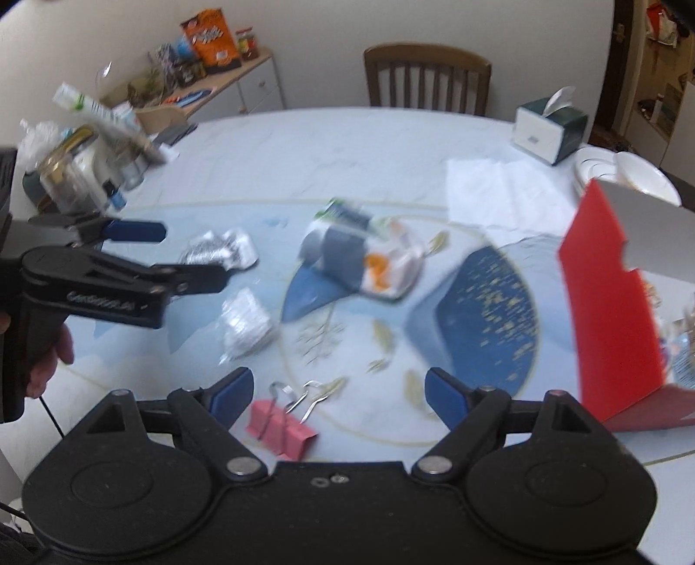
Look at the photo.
Relative to the camera, the spot at (400, 374) sits at a depth of twenty-six centimetres.
Relative to the camera, the pink binder clip @ (280, 428) sits at a depth of twenty-two centimetres.
Relative to the camera, the spot at (228, 291) sits at a depth of thirty-three centimetres.
Relative to the camera, the spot at (141, 111) sits at a depth of sixty-two centimetres.
Relative to the camera, the spot at (362, 174) sits at a depth of forty-two centimetres.
